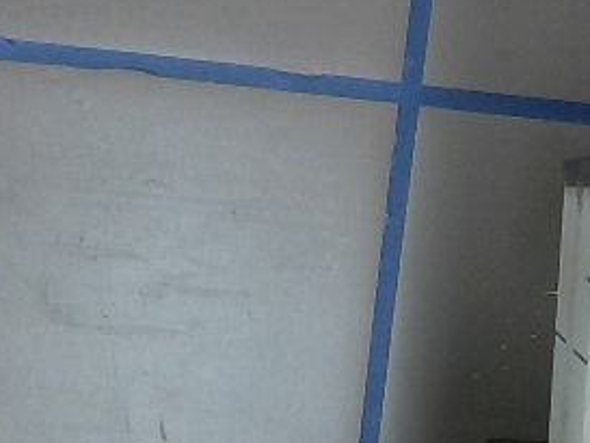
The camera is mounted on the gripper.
Question: what depth is the spot at pixel (109,215) at
Measure in centimeters.
Answer: Roughly 50.1 centimetres from the viewpoint.

Question: Quick one: depth of the spot at pixel (498,234) in centimeters?
Answer: I'd estimate 48.3 centimetres.

Question: What's the distance to the spot at pixel (558,167) from the camera position in centimeters?
Answer: The depth is 47.7 centimetres.

Question: How far into the scene is the spot at pixel (126,413), counting from the camera in centimeters?
Answer: About 51.0 centimetres.

Question: Quick one: depth of the spot at pixel (65,398) in centimeters?
Answer: Roughly 51.3 centimetres from the viewpoint.

Question: How far does the spot at pixel (450,385) lie from the point of view of this shot in centimeters?
Answer: Approximately 49.3 centimetres.

Question: The spot at pixel (50,91) is less than 30 centimetres from camera, true?
Answer: nope

Question: What's the spatial distance between the spot at pixel (498,234) and the spot at pixel (50,91) in centimeters?
Answer: Straight line: 22.3 centimetres.

